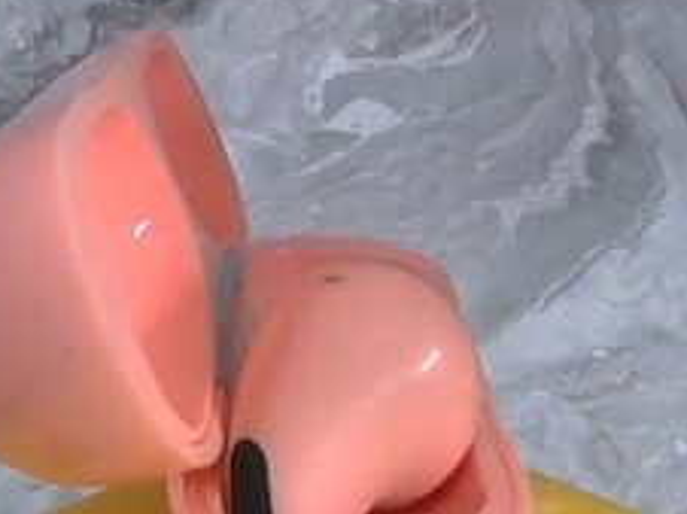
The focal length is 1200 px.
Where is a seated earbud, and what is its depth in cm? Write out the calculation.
Position in the image: (357, 399)
Edges: (232, 401), (481, 401)
Size in pixels = 481 - 232 = 249 px
Physical size: about 1.5 cm
Depth = focal length * physical size / size in pixels = 1200 * 1.5 / 249 = 7.2 cm
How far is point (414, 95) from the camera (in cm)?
50.1
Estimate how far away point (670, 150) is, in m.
0.526
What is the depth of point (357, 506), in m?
0.069
